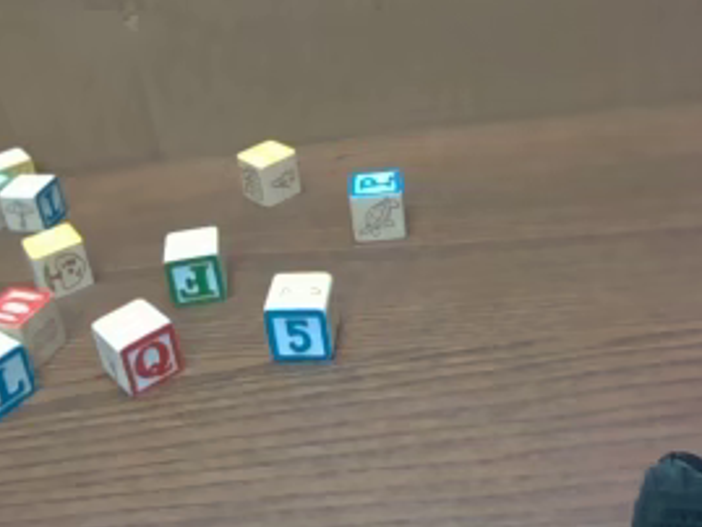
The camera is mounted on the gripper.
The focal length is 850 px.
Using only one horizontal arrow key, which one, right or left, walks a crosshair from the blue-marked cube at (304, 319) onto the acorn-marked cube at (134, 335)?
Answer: Left
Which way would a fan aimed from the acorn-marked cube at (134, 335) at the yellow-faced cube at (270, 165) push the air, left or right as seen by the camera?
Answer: Right
